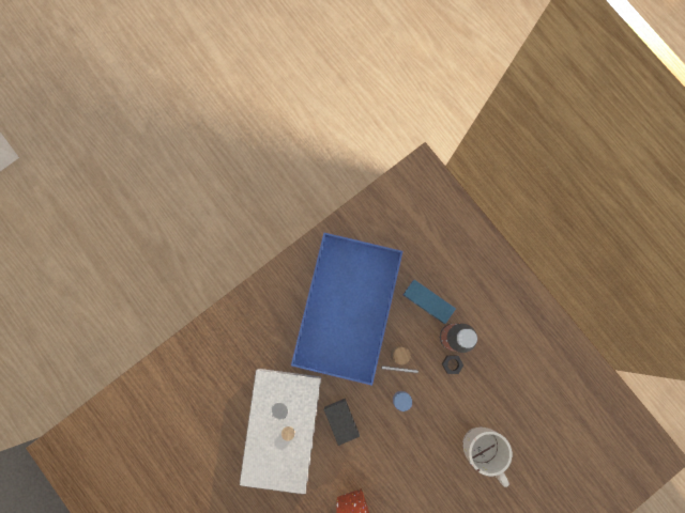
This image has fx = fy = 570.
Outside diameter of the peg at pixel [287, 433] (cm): 2
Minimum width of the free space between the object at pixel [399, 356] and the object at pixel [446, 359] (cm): 6
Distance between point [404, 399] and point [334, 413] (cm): 12
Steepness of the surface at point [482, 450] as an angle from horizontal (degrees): 0
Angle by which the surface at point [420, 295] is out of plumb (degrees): 89
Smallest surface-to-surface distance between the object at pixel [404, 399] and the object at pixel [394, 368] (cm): 3
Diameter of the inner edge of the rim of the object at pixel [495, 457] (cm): 6
